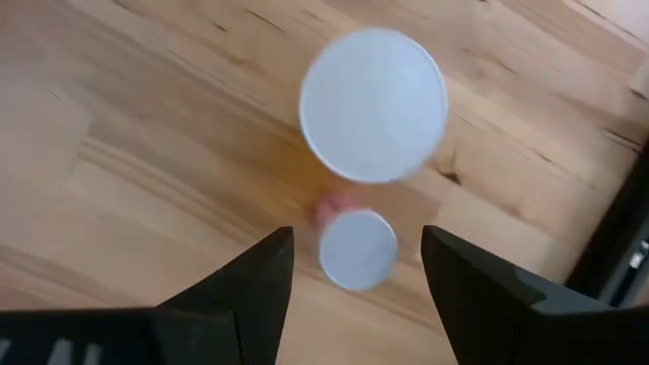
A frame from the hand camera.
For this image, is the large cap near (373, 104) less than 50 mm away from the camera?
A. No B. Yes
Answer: A. No
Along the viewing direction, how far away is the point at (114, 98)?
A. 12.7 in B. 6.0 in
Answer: B. 6.0 in
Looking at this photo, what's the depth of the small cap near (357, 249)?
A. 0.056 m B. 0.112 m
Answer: B. 0.112 m
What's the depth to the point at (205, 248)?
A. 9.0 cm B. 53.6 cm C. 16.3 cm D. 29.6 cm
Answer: C. 16.3 cm
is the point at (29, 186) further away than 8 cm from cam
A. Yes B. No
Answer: A. Yes
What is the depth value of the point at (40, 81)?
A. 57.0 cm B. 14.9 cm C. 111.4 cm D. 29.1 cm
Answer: B. 14.9 cm
